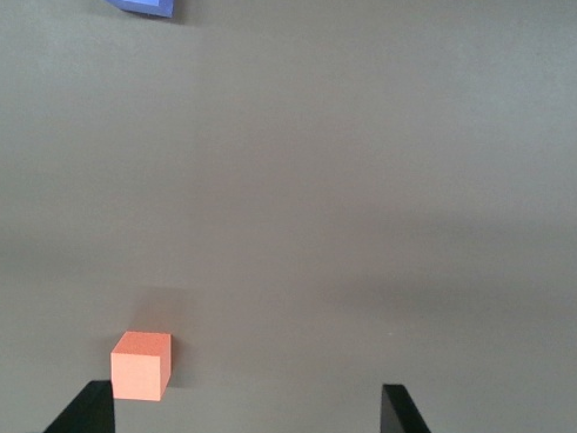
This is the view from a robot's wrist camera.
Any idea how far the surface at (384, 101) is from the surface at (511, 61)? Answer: 15.4 cm
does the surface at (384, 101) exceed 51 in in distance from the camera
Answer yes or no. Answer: no
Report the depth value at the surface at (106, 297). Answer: 58.7 cm
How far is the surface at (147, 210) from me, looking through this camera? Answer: 56.1 cm
